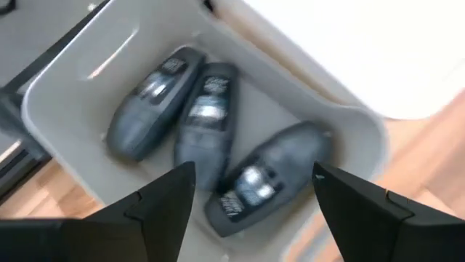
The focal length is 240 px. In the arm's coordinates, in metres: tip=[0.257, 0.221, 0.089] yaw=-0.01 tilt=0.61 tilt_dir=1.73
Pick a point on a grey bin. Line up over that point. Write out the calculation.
Grey bin: pixel (138, 29)
Where the gripper would land: (258, 180)
Offset right in the image ≈ -0.087 m
Offset up in the image ≈ 0.111 m
Image right, in the arm's axes = (cos(yaw), sin(yaw)) = (cos(-0.01), sin(-0.01)) = (1.000, -0.010)
Image up, in the arm's axes = (-sin(yaw), cos(yaw)) = (0.010, 1.000)
Move = offset right × image right + offset up × image up = -0.087 × (1.000, -0.010) + 0.111 × (0.010, 1.000) = (-0.086, 0.112) m
Goal = tip + move = (0.257, 0.221) + (-0.086, 0.112) = (0.171, 0.333) m
Distance to move = √((-0.086)² + 0.112²) = 0.141 m
Lined up to begin with (within 0.02 m)? 0.141 ≥ 0.02, so no
